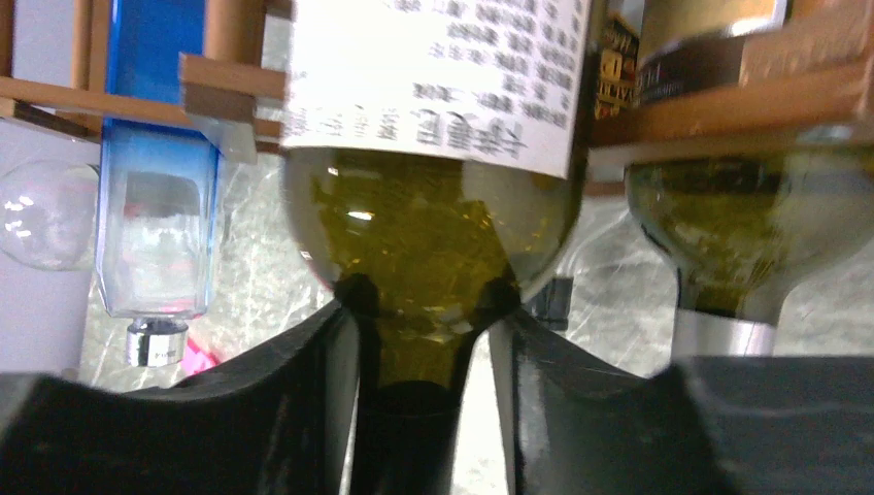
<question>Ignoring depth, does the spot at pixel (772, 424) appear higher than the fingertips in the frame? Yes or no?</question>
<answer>no</answer>
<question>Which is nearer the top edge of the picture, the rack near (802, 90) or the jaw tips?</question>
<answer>the rack near (802, 90)</answer>
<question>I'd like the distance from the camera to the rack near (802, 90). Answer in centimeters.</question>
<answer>roughly 7.1 centimetres</answer>
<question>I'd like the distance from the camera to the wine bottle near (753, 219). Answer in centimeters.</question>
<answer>roughly 12.9 centimetres</answer>
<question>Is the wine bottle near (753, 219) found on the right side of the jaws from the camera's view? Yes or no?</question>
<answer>yes</answer>
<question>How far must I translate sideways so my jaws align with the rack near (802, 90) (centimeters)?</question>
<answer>6.4 centimetres right</answer>
